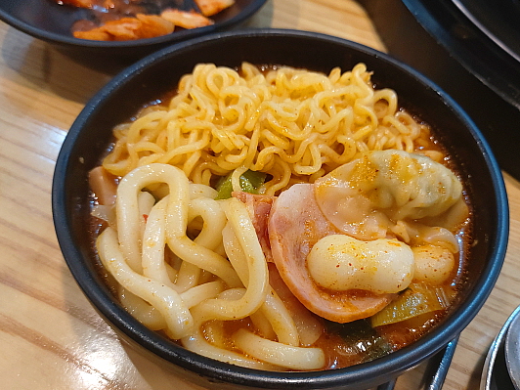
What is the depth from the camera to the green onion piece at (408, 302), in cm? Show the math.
Opposite edges: (370, 319), (445, 298)
Actual size parallel to the image plane: about 2.7 cm
Size in pixels = sqrt((445 - 370)^2 + (319 - 298)^2) = 78 px
Focal length: about 450 px
Distance = focal length * actual size / size in pixels = 450 * 2.7 / 78 = 15.6 cm
